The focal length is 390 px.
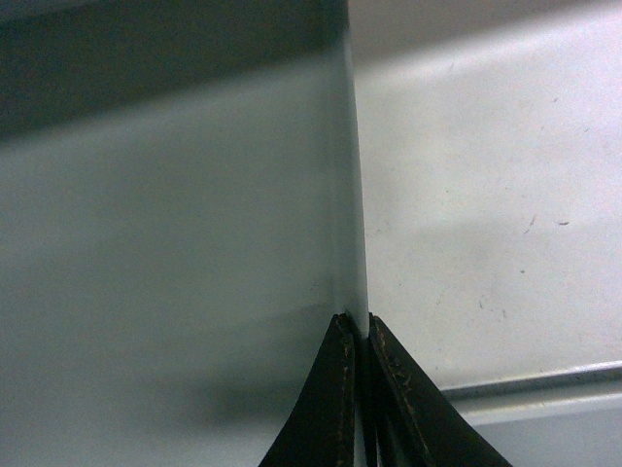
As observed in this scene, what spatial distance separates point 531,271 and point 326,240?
0.070 metres

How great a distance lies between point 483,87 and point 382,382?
0.131m

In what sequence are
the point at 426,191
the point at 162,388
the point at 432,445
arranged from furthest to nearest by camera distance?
the point at 426,191, the point at 162,388, the point at 432,445

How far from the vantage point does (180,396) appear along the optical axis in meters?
0.112

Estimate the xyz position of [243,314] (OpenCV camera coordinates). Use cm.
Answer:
(-2.2, 2.2, 11.5)

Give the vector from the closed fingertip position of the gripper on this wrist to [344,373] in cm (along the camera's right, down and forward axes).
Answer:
(-0.4, 0.3, -2.5)

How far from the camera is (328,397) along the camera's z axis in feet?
0.229

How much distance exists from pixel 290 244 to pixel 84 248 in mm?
73

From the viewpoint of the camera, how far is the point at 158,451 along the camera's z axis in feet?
0.360

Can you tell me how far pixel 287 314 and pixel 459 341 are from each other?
5.8 cm

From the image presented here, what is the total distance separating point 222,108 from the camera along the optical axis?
0.453 ft

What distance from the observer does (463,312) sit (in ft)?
0.431

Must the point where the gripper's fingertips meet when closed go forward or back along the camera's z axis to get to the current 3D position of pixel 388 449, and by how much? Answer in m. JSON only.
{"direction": "back", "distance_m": 0.025}

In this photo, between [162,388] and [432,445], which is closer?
[432,445]

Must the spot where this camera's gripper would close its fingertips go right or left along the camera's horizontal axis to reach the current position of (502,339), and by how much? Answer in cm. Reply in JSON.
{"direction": "right", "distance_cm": 5.1}

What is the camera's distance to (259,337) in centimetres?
11.3

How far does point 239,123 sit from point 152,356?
0.268ft

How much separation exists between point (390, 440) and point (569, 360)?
80mm

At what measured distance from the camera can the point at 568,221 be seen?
0.441 ft

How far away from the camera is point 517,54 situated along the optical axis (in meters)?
0.157

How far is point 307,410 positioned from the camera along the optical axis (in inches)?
2.65

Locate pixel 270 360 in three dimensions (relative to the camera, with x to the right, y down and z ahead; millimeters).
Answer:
(-14, 34, 111)

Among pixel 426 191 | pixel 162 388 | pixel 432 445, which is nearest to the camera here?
pixel 432 445

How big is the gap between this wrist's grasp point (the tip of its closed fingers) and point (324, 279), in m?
0.024

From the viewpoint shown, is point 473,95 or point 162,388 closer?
point 162,388

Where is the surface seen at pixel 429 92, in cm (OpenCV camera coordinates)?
(4.5, -6.0, 15.9)

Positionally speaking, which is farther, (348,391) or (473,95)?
(473,95)
